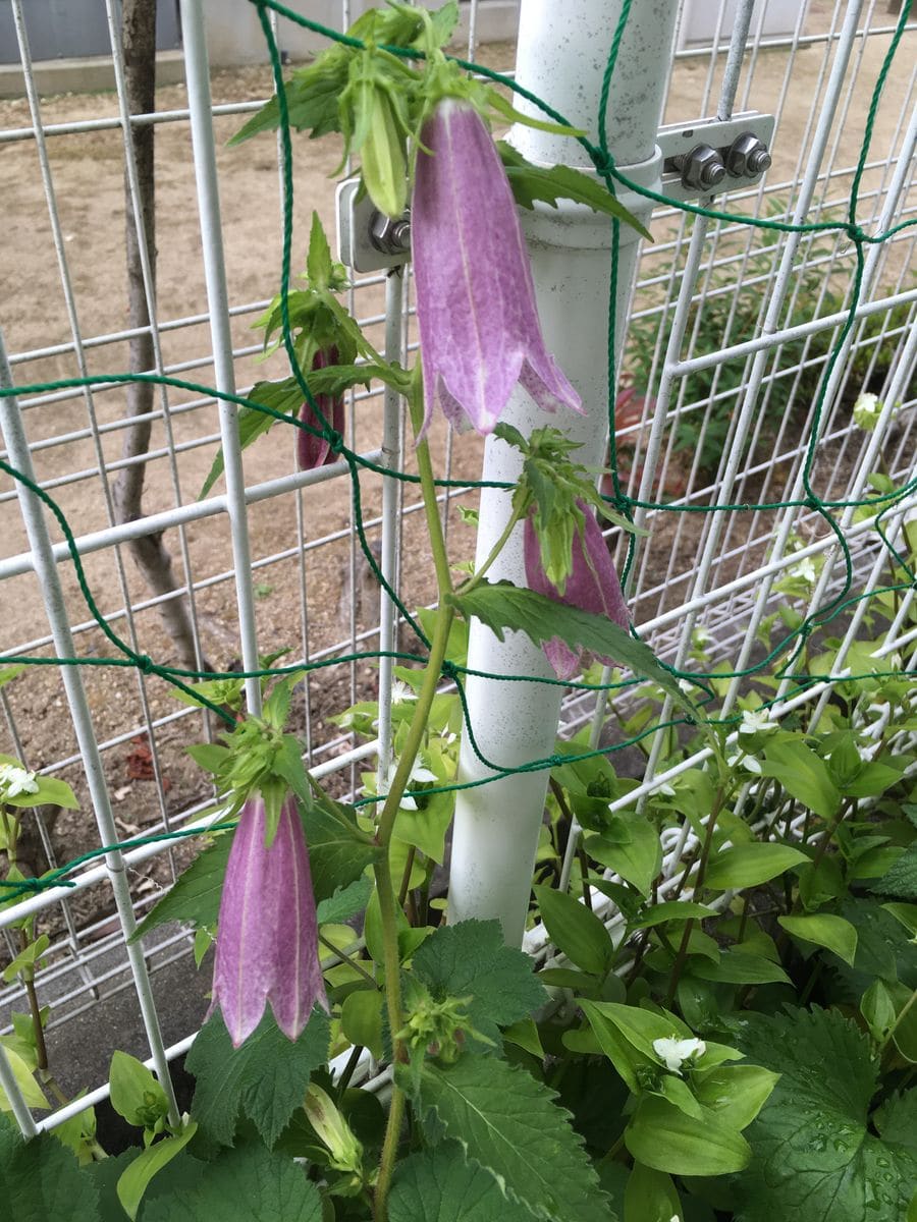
Input: what is distance of the green leaf at x=569, y=628 to the camera
(Unit: cm) Digits only.
Output: 32.4
Input: How far off is the purple bell flower at x=475, y=279 from whoever took this picture in cm? Digits only.
Output: 28.1
Input: Length of the purple bell flower at x=475, y=279 (longest side) in cm? Digits only.
Output: 6.0
